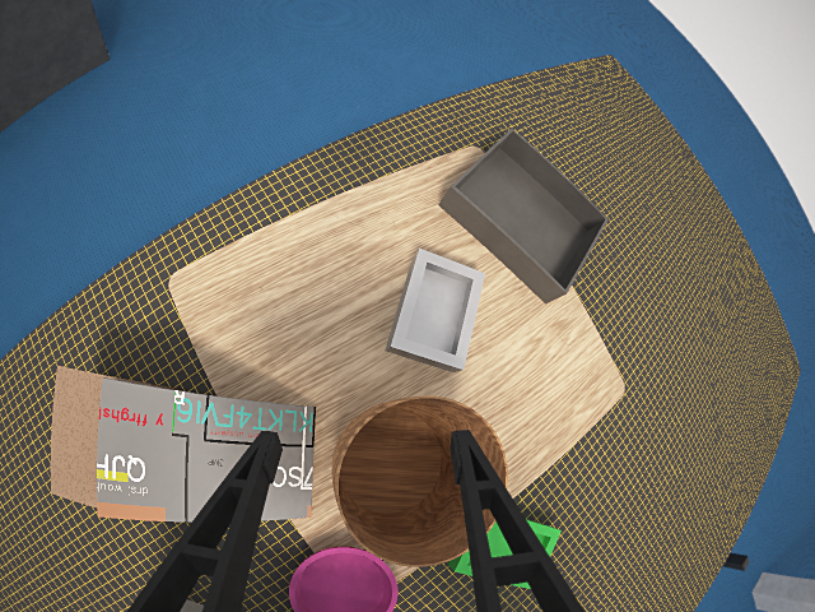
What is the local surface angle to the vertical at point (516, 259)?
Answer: 0°.
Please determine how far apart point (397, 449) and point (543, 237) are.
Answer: 0.234 m.
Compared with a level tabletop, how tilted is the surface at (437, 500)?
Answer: 84°.
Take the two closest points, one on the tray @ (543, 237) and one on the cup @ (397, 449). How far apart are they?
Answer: 0.147 m.
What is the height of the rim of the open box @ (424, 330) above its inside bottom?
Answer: 0.012 m.
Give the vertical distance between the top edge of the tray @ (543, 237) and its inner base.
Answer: 0.030 m.
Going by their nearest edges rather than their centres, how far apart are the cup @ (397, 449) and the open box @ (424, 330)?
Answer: 0.036 m.
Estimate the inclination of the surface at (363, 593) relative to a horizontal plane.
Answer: 0°.
